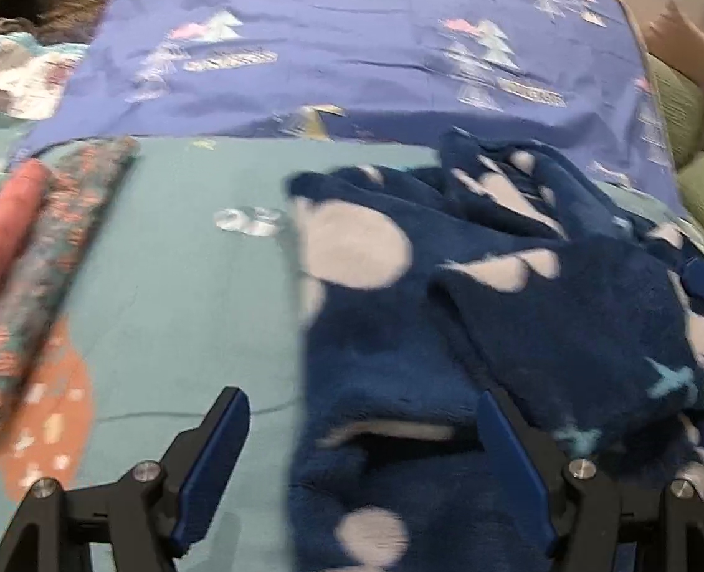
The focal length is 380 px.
Query: What depth would a depth sensor at the camera report for the purple tree-print sheet located at (379,28)? Answer in centimeters. Number only.
Result: 63.4
Query: depth of the teal bed sheet located at (179,302)
Answer in centimeters. Number only.
Result: 20.5
Query: Estimate how far from the lens the spot at (324,177) is. Answer in centimeters. Number only.
Result: 23.1
Query: Tell me the distance from the camera to the spot at (76,390). Answer in centimeters. Number only.
Result: 16.4
Query: Can you measure the purple tree-print sheet located at (379,28) to the spot at (75,483)? Answer in centimeters. Number only.
Result: 80.5
Query: How far does the spot at (475,21) lie from the point of view of this shot? Answer in centimeters. Number only.
Result: 68.1
Query: is the spot at (63,496) more distant from the lens than the spot at (434,47)
Yes or no?
Result: no
